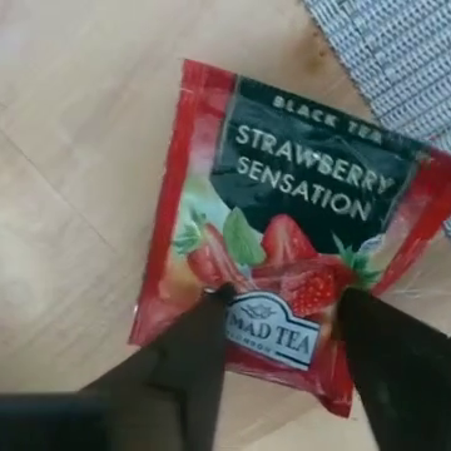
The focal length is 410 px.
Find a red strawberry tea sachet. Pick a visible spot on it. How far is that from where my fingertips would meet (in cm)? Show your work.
Where the fingertips would meet: pixel (281, 300), depth ≈ 11.0 cm
Red strawberry tea sachet: pixel (308, 201), depth ≈ 8.5 cm
Ahead = object depth - fingertip depth = 8.5 - 11.0 = -2.5 cm
Right of the fingertips ≈ 0.3 cm
Down from the fingertips ≈ -2.5 cm
Distance = √(ahead² + right² + down²) = √((-2.5)² + 0.3² + (-2.5)²) = 3.5 cm
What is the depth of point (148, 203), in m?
0.10
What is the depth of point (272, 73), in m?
0.08
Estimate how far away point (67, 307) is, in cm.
10.9
